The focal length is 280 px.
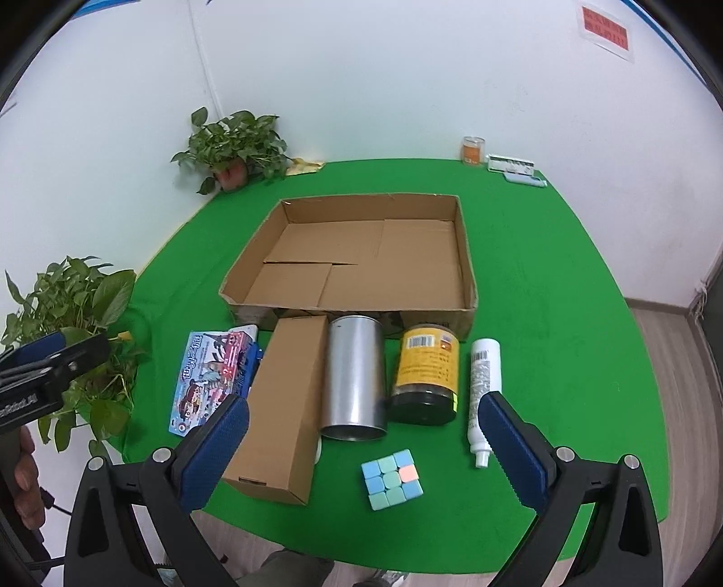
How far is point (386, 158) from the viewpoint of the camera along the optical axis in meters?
1.023

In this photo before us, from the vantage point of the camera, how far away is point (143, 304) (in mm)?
604

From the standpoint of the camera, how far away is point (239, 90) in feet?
2.756

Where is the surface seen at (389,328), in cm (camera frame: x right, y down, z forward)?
(4.0, 2.5, 41.9)

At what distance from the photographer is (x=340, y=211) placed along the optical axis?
67.2 cm

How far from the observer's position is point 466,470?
11.39 inches

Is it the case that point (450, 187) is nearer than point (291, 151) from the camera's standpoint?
Yes

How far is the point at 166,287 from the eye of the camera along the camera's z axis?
2.080ft

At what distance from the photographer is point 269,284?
0.551 meters

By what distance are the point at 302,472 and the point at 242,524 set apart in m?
0.139

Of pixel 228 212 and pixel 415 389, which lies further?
pixel 228 212

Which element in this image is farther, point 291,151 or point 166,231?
point 291,151

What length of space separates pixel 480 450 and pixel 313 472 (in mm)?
211

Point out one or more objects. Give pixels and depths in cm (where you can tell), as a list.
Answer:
- pastel puzzle cube (392,480): 25.4 cm
- smooth metal can (357,375): 33.5 cm
- slim white bottle (481,389)
- shallow cardboard tray (468,267): 43.6 cm
- green felt counter (542,280): 47.1 cm
- yellow-labelled jar (427,375): 31.1 cm

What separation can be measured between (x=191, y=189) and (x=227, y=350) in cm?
97.1

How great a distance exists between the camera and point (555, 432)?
288mm

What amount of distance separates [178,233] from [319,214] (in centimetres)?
63.6

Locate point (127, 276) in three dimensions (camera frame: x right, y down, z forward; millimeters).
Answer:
(-493, -76, 423)
